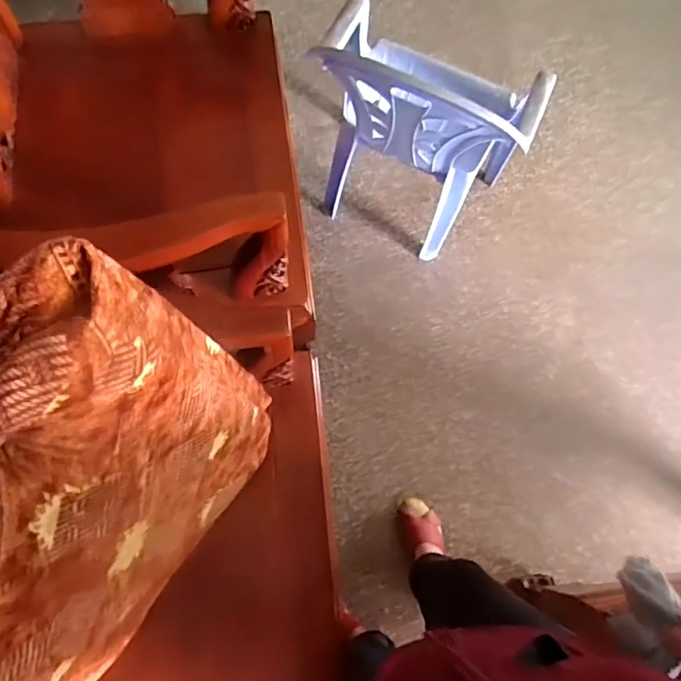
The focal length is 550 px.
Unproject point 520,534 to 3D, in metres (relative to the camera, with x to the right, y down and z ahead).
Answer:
(0.408, 0.440, 1.248)

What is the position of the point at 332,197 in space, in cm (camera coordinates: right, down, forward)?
(-1.9, -34.5, 132.0)

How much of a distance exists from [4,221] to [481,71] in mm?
1217

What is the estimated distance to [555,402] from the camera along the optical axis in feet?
4.30

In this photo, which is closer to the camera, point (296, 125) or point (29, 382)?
point (29, 382)

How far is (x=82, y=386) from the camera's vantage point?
1.246ft

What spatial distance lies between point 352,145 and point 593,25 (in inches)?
39.63

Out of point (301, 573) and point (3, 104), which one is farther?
point (3, 104)

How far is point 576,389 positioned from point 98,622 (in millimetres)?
1108

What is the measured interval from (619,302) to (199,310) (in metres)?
1.03

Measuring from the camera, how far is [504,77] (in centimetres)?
146.7

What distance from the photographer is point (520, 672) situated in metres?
0.31

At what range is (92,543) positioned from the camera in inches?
20.22

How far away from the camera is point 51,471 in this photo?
424 mm

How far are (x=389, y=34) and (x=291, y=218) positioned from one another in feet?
2.81

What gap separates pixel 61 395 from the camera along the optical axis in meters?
0.37

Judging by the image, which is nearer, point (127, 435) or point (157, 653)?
point (127, 435)

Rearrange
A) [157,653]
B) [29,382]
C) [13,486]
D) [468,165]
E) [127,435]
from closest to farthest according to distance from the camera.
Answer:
[29,382]
[13,486]
[127,435]
[157,653]
[468,165]

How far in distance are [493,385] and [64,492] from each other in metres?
1.07

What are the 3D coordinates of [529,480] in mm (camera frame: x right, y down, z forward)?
(436, 323, 1265)

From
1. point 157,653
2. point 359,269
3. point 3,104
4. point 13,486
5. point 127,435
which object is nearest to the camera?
point 13,486

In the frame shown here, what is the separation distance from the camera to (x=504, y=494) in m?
1.26

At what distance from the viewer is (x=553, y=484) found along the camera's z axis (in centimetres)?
126.6
